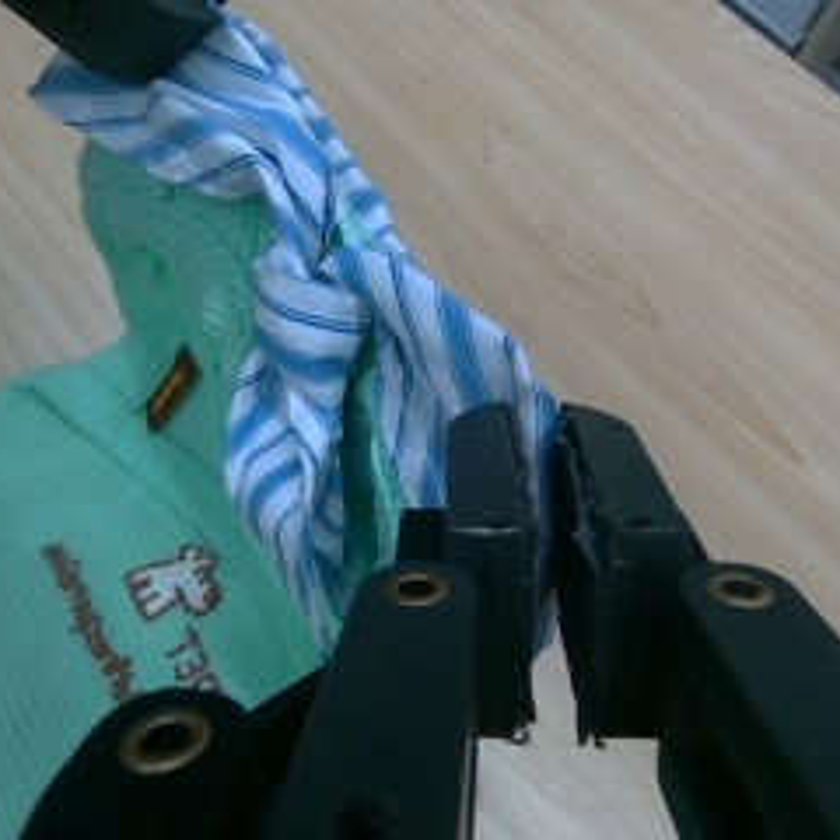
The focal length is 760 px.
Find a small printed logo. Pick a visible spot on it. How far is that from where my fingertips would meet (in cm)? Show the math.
Where the fingertips would meet: pixel (527, 463), depth: about 11.2 cm
Small printed logo: pixel (173, 582), depth: about 21.3 cm
Forward = object depth - fingertip depth = 21.3 - 11.2 = 10.1 cm
Right of the fingertips: about -9.1 cm
Down from the fingertips: about 3.9 cm
Distance = sqrt(forward^2 + right^2 + down^2) = sqrt(10.1^2 + (-9.1)^2 + 3.9^2) = 14.1 cm
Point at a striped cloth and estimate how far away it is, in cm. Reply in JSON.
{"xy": [225, 127], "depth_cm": 10.6}
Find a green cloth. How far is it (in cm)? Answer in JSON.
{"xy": [54, 586], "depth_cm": 20.8}
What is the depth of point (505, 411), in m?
0.091
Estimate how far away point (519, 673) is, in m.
0.076
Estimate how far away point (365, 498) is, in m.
0.108
